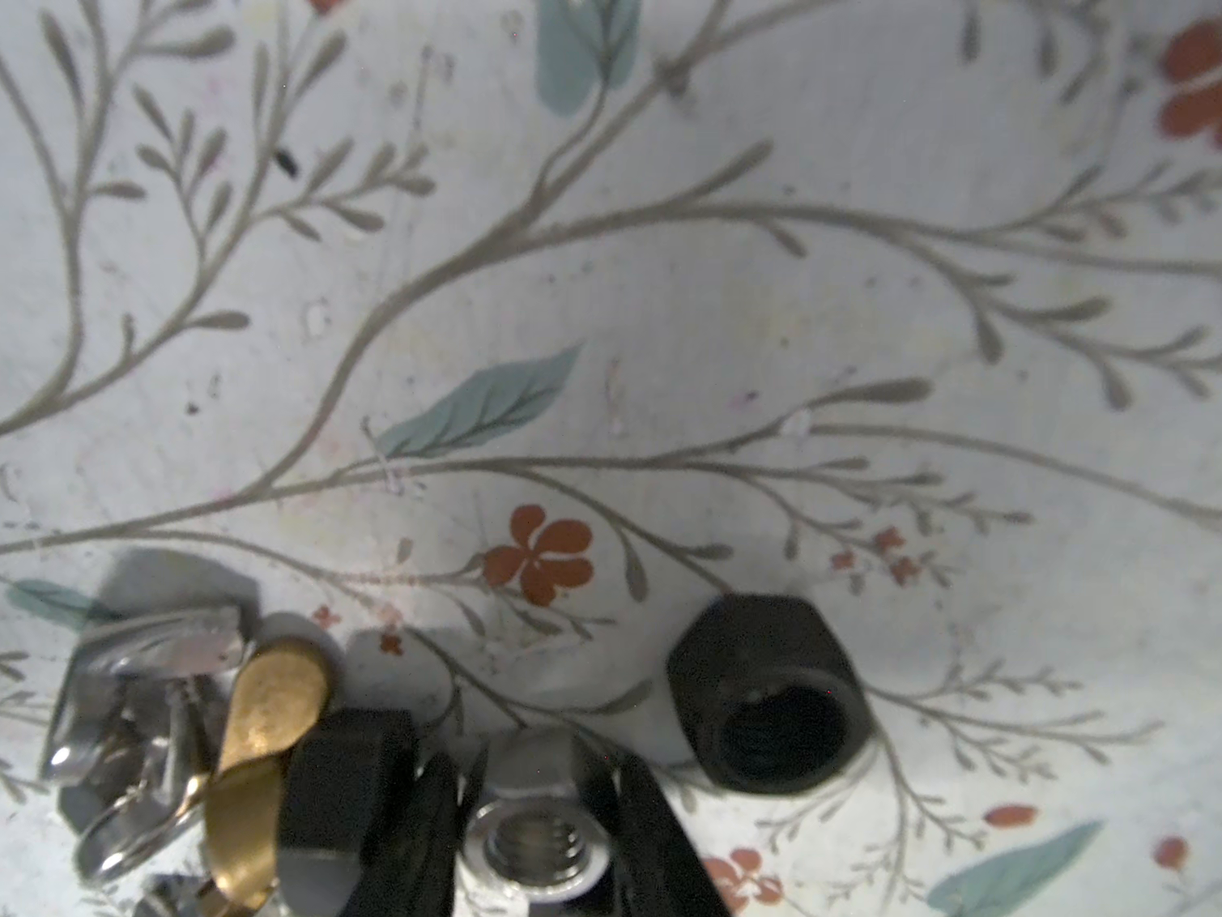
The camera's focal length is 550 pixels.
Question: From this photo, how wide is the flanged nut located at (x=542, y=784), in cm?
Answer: 2.2 cm

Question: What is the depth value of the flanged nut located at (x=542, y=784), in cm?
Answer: 8.1 cm

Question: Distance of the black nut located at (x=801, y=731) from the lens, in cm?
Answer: 7.6 cm

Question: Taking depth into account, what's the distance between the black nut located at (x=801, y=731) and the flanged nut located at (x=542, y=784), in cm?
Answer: 3.8 cm

